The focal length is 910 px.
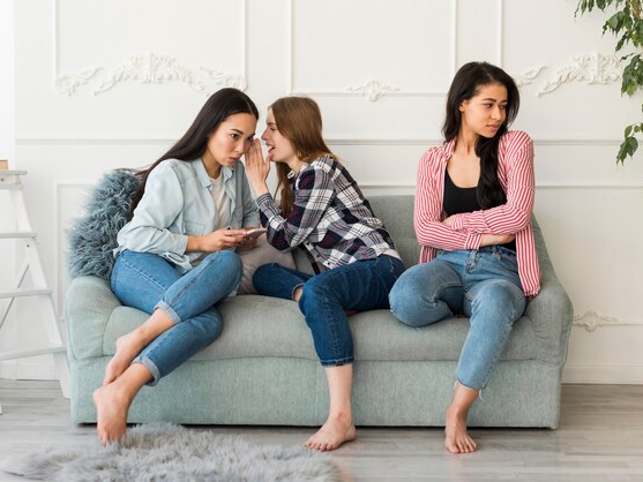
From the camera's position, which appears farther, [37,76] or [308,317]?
[37,76]

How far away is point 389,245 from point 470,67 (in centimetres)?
68

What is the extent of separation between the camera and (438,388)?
2.92 metres

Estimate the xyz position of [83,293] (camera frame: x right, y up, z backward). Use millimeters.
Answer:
(-767, -169, -2924)

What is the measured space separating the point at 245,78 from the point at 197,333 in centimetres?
138

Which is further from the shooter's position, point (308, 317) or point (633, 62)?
point (633, 62)

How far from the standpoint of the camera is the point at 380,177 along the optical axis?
12.4 feet

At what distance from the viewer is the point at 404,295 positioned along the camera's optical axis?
9.27ft

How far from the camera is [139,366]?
265 cm

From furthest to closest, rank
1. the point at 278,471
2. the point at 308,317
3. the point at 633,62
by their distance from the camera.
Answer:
1. the point at 633,62
2. the point at 308,317
3. the point at 278,471

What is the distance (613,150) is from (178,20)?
1882 millimetres

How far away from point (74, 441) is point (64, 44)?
69.0 inches

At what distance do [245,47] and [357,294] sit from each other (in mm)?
1328

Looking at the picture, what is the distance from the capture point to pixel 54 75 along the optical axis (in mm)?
3730

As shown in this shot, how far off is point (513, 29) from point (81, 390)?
223 cm

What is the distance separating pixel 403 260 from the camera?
11.4ft

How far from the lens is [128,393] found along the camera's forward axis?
2605 mm

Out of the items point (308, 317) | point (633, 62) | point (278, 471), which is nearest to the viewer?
point (278, 471)

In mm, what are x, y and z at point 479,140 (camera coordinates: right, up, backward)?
(553, 354, -3178)

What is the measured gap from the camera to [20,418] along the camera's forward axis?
3.09 metres

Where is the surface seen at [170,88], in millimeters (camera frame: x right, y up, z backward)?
(-626, 633, -3755)

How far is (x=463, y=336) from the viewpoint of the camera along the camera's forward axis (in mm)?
2887

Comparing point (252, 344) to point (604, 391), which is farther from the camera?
point (604, 391)
